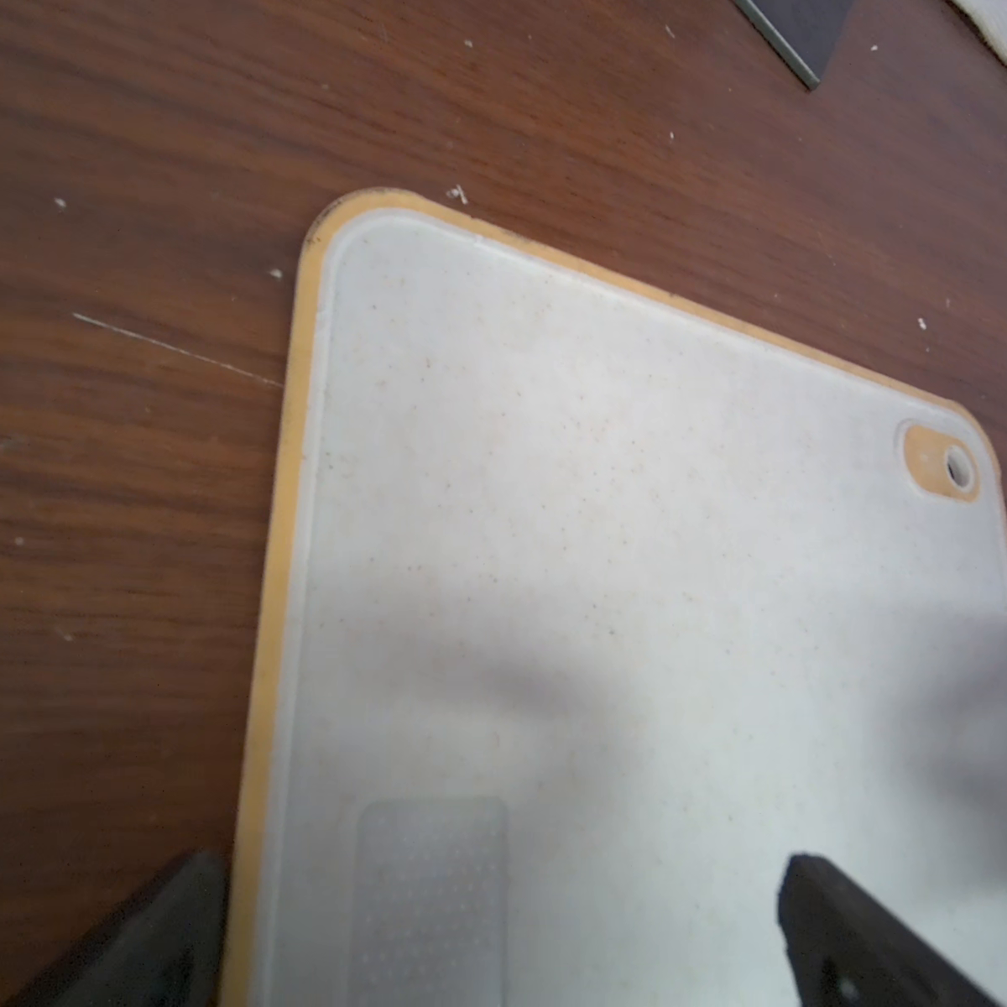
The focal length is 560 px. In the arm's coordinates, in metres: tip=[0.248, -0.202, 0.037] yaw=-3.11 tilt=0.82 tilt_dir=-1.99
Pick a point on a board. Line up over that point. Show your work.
Board: pixel (643, 652)
Going straight down, the gripper lands at: (460, 831)
Gap right in the picture: about 0.047 m
Gap up in the picture: about 0.034 m
Picture right, in the arm's axes = (cos(yaw), sin(yaw)) = (cos(-3.11), sin(-3.11)) = (-1.000, -0.032)
Picture up, in the arm's axes = (-sin(yaw), cos(yaw)) = (0.032, -1.000)
Move = gap right * picture right + gap up * picture up = 0.047 * (-1.000, -0.032) + 0.034 * (0.032, -1.000) = (-0.046, -0.036) m
Target = tip + move = (0.248, -0.202) + (-0.046, -0.036) = (0.202, -0.238) m
Distance to move = sqrt((-0.046)^2 + (-0.036)^2) = 0.058 m
Lined up before the move (within 0.02 m)? 0.058 >= 0.02, so no
